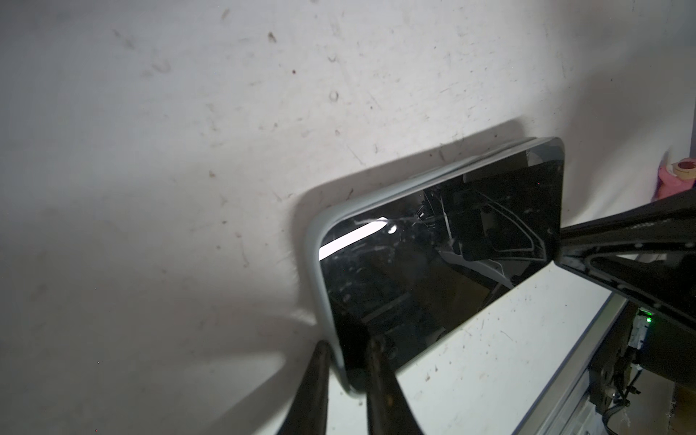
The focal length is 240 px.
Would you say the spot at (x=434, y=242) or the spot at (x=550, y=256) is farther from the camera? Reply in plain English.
From the camera's viewpoint, the farther of the spot at (x=434, y=242) and the spot at (x=550, y=256) is the spot at (x=550, y=256).

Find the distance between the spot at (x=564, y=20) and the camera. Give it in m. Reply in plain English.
Looking through the camera, the spot at (x=564, y=20) is about 0.146 metres away.

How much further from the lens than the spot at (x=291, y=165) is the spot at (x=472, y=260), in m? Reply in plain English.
Taking the spot at (x=291, y=165) as the reference, the spot at (x=472, y=260) is farther away by 0.038 metres.

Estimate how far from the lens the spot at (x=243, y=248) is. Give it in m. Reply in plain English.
The camera is separated from the spot at (x=243, y=248) by 0.077 metres.

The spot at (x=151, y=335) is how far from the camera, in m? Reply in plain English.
The distance from the camera to the spot at (x=151, y=335) is 0.068 metres.

